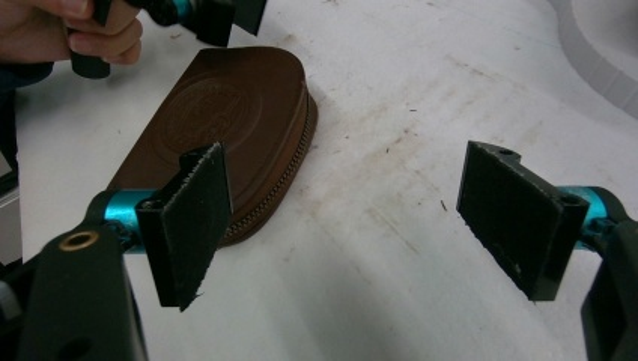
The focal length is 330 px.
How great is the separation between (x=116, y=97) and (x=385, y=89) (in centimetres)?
20.2

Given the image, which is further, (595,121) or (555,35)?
(555,35)

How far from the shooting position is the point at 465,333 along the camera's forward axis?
0.371ft

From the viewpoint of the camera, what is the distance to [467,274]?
12.3 centimetres

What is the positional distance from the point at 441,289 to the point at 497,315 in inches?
0.77

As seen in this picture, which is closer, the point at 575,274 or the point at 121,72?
the point at 575,274

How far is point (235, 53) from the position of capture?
7.76 inches

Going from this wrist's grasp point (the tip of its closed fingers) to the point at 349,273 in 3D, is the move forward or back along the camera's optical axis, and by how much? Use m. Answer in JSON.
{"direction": "forward", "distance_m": 0.021}

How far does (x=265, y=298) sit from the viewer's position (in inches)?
5.36

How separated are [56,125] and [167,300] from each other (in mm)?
249

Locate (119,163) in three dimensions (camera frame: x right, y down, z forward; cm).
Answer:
(-12.5, -1.1, 20.4)

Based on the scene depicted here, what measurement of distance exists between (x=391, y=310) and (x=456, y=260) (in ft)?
0.10

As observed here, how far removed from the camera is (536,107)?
0.16m

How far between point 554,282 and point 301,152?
0.12m

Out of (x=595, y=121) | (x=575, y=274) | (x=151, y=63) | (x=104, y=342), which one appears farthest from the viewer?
(x=151, y=63)

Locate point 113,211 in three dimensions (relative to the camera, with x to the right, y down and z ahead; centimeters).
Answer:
(-5.0, 0.8, 7.9)

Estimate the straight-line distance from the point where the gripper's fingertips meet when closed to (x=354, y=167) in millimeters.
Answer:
51

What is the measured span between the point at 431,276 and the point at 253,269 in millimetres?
74

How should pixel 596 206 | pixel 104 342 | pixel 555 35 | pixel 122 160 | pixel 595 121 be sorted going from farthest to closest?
pixel 122 160
pixel 555 35
pixel 595 121
pixel 596 206
pixel 104 342

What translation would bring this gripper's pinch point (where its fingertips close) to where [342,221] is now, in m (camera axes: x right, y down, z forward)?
(0.002, 0.012, 0.035)

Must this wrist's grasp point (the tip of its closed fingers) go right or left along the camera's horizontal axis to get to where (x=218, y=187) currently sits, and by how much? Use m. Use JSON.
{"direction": "left", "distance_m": 0.039}

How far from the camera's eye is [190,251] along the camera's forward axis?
0.08 m

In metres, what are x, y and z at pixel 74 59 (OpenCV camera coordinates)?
(-0.175, -0.086, 0.232)

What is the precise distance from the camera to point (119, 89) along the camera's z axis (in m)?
0.25

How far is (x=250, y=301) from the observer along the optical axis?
13.7 cm

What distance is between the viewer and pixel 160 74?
0.821ft
